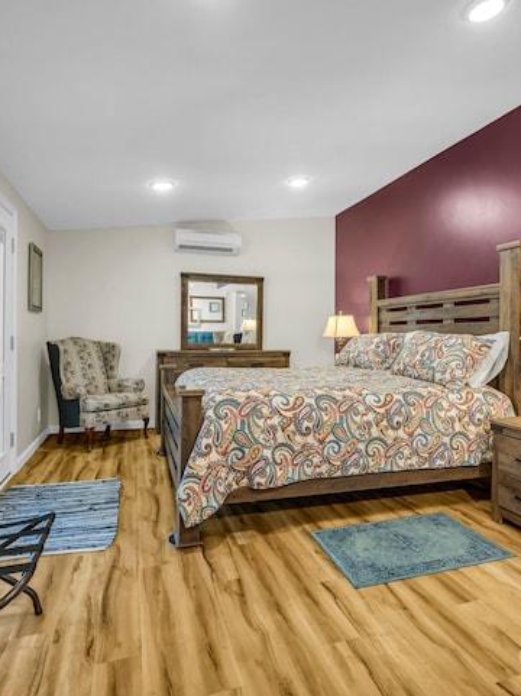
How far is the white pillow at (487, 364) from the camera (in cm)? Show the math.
Edges: (495, 333), (485, 385)
Actual span ≈ 34.7 cm
Span in pixels = √((495 - 485)² + (385 - 333)²) = 53 px
Focal length ≈ 470 px
Depth = focal length × actual span / span in pixels = 470 × 34.7 / 53 = 307.7 cm
